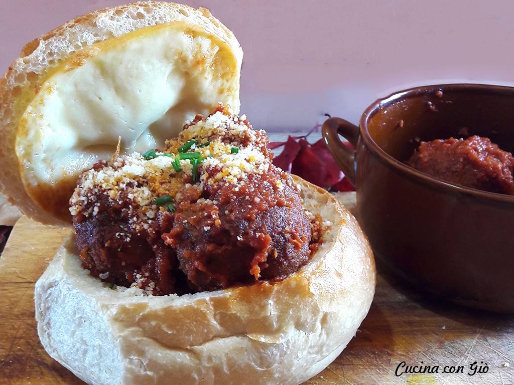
Question: The ceramic bowl handle at [339, 146] or the browned meatball at [125, 251], which one's closer?
Answer: The browned meatball.

Question: How far from the surface at [282, 203] is the ceramic bowl handle at [339, 146]? Roughly is fine.
Answer: ~102 millimetres.

Question: Looking at this photo, what's the depth of the melted cheese at [122, 100]? Roughly is fine.
Answer: ~257 millimetres.

Question: Quick one: the surface at [282, 203] or the surface at [432, 300], which is farther out from the camera?
Answer: The surface at [432, 300].

Question: How far back from the lens is the surface at [512, 253]? Roughly is fine.
Answer: ~264 millimetres.

Question: distance from camera to the surface at [305, 271]? Roughly is fine.
Answer: ~246 millimetres.

